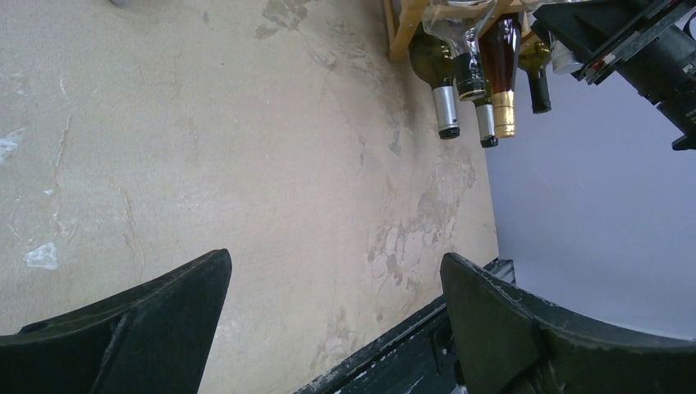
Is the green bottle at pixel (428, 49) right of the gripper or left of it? right
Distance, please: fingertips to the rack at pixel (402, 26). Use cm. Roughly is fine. approx. 38 cm
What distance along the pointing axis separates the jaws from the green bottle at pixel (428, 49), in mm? approx. 373 mm
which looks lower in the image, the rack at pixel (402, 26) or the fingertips the fingertips
